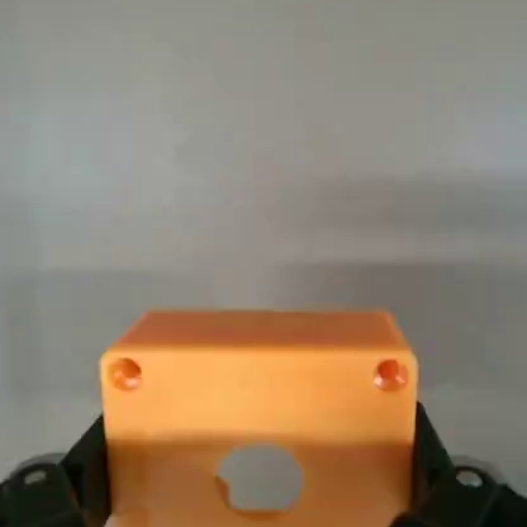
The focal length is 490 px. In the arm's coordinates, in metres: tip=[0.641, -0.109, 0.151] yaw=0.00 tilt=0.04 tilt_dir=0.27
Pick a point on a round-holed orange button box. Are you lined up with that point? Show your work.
Round-holed orange button box: at (259, 421)
Spot straight below the gripper: (276, 306)
Error right in the picture ≈ -0.002 m
Error up in the picture ≈ 0.014 m (measured in the arm's xy plane; from this camera angle, the point appears below the landing spot)
Picture right, in the arm's axes = (cos(yaw), sin(yaw)) = (cos(0.00), sin(0.00)) = (1.000, 0.000)
Picture up, in the arm's axes = (-sin(yaw), cos(yaw)) = (0.000, 1.000)
Move = error right × picture right + error up × picture up = -0.002 × (1.000, 0.000) + 0.014 × (0.000, 1.000) = (-0.002, 0.014) m
Target = tip + move = (0.641, -0.109) + (-0.002, 0.014) = (0.639, -0.095) m
Length of the move = √((-0.002)² + 0.014²) = 0.014 m
Lined up (within 0.02 m)? 0.014 < 0.02, so yes
